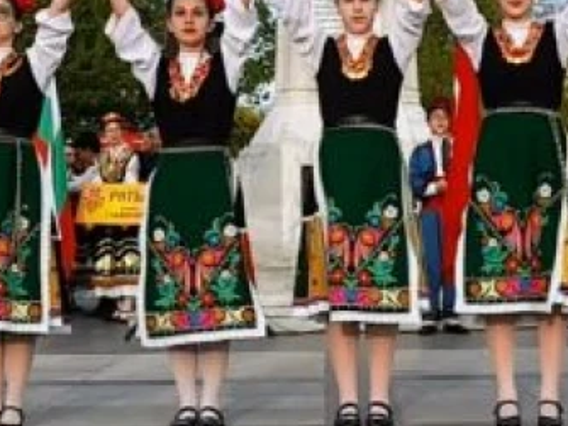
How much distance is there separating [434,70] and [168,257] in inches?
1738

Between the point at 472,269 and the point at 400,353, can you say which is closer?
the point at 472,269

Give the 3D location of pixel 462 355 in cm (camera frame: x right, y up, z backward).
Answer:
(124, -99, -1194)

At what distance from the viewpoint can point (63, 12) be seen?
25.4 feet

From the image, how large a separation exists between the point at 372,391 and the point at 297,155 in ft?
24.9

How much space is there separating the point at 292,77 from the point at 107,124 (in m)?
1.87

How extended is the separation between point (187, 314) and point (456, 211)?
1.29 meters

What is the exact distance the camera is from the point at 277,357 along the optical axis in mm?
11907

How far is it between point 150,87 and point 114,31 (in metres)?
0.31

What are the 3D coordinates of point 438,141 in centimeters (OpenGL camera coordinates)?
(123, 57, -1364)

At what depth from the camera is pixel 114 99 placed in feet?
121

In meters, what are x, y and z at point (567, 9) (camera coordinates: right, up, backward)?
(1.24, 0.89, -7.50)

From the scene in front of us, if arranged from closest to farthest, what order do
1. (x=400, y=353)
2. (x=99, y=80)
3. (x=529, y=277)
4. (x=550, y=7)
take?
1. (x=529, y=277)
2. (x=400, y=353)
3. (x=99, y=80)
4. (x=550, y=7)

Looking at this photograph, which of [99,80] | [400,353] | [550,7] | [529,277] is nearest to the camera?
[529,277]

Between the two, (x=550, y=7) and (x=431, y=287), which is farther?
(x=550, y=7)

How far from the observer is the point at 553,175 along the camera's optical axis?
24.7ft

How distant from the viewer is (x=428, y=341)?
13535 millimetres

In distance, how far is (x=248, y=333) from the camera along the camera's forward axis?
25.1 ft

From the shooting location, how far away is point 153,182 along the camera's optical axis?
780cm

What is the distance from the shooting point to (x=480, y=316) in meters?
7.69

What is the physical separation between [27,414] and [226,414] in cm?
102

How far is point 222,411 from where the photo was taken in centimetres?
842

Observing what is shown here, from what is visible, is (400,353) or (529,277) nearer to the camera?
(529,277)
